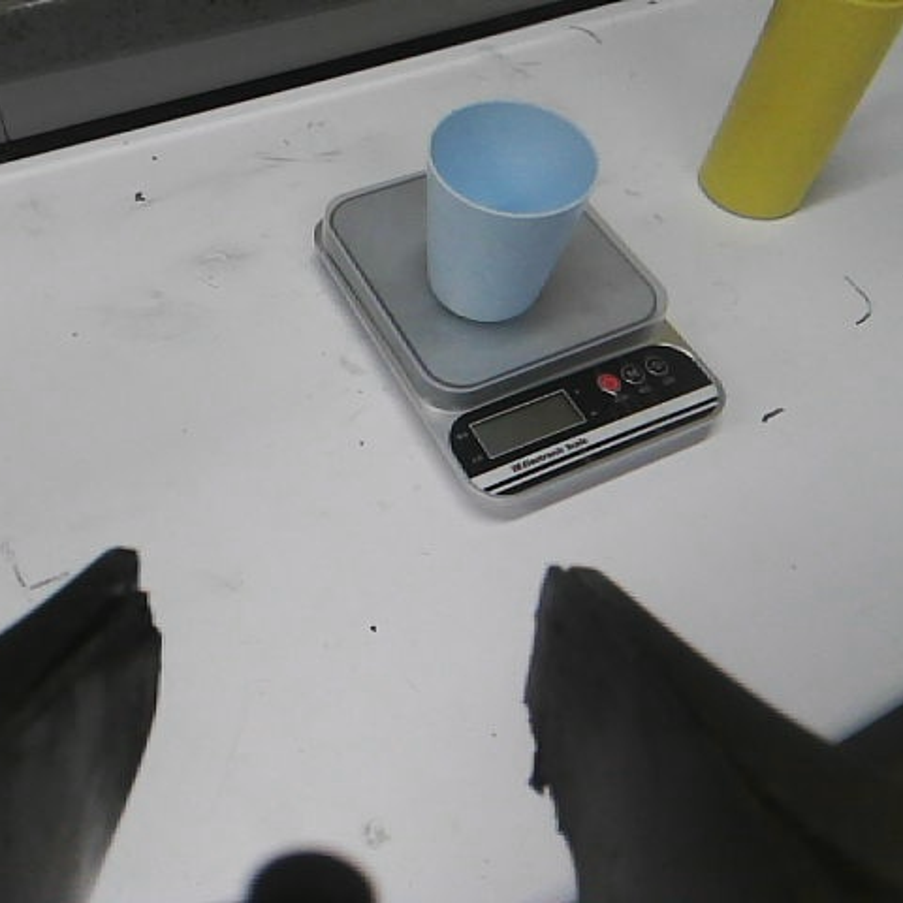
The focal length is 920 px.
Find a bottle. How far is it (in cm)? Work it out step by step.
Pixel: (794, 96)
Edges: (746, 68), (849, 119)
Size in the image = sqrt((849 - 746)^2 + (119 - 68)^2) = 115 px
True size ≈ 6.2 cm
Depth = focal length * true size / size in the image = 920 * 6.2 / 115 = 49.6 cm
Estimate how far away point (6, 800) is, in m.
0.08
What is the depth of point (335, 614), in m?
0.40
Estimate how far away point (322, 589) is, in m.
0.41
